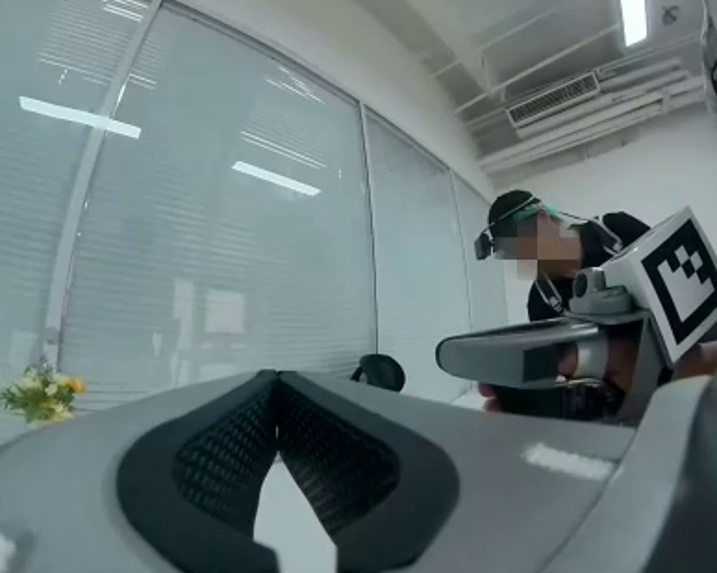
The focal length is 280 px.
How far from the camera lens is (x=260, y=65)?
84.8 cm

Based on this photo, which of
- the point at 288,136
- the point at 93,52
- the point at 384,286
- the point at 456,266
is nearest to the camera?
the point at 93,52

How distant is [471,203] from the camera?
236.6cm

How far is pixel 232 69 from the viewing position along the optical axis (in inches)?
29.55

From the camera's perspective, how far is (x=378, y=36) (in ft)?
5.476

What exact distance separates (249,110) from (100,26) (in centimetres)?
59.0

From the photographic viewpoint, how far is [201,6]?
24.83 inches

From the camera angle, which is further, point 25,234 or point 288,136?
point 288,136

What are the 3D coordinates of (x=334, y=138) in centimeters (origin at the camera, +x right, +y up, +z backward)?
(-7.9, 64.9, -113.1)

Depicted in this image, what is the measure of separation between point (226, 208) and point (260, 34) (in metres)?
0.858

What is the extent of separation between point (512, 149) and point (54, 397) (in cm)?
332.0

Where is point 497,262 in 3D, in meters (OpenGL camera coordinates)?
(1.335, 0.197, -2.717)

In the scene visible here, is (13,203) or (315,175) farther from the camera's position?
(315,175)

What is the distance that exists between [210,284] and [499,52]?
287.6 cm

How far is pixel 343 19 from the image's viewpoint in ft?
4.470

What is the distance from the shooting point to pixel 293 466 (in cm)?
10.0

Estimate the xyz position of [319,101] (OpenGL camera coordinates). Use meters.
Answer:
(-0.133, 0.828, -1.087)

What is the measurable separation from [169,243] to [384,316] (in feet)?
2.990

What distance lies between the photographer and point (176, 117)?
0.600 meters

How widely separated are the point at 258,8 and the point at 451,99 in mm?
2254

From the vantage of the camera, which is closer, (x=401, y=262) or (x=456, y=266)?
(x=401, y=262)

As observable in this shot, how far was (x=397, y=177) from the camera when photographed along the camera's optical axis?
1.481 m

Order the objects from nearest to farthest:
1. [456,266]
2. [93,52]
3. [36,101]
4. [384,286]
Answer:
1. [36,101]
2. [93,52]
3. [384,286]
4. [456,266]
